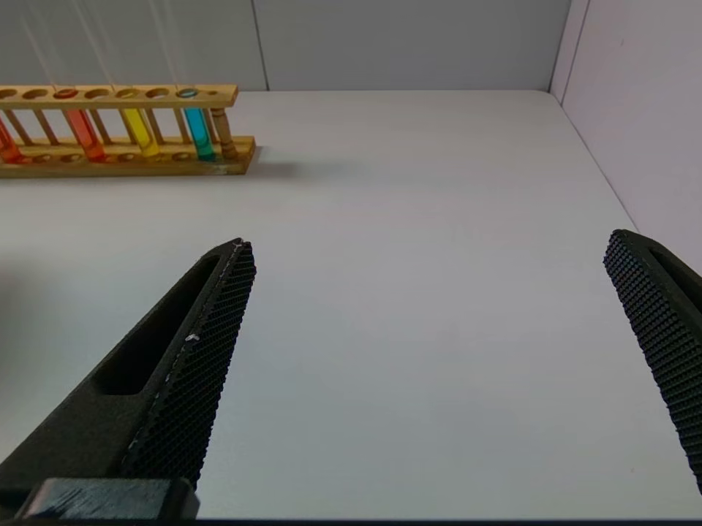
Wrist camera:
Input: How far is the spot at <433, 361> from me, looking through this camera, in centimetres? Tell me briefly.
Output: That's 32.4 cm.
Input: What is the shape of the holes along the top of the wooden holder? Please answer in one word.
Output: Round
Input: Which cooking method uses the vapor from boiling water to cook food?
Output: Steaming
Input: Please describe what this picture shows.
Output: Two black, textured gripper fingers extend over a white surface, with a wooden rack holding tubes of colored liquid at the upper left.
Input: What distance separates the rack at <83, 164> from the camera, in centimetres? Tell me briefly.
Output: It's roughly 53.7 cm from the lens.
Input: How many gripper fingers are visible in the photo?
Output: There are two gripper fingers visible.
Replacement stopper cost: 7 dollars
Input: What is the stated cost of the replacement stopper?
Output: 7 dollars
